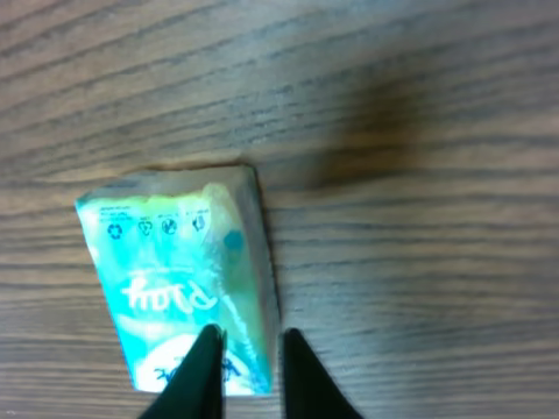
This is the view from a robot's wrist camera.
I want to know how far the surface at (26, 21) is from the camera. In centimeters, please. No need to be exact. 12 cm
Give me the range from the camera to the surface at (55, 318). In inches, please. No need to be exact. 6 in
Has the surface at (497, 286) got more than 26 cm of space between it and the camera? No
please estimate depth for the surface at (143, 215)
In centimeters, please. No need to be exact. 10 cm
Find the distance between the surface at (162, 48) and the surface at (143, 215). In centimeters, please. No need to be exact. 5 cm
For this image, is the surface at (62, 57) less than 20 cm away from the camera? Yes
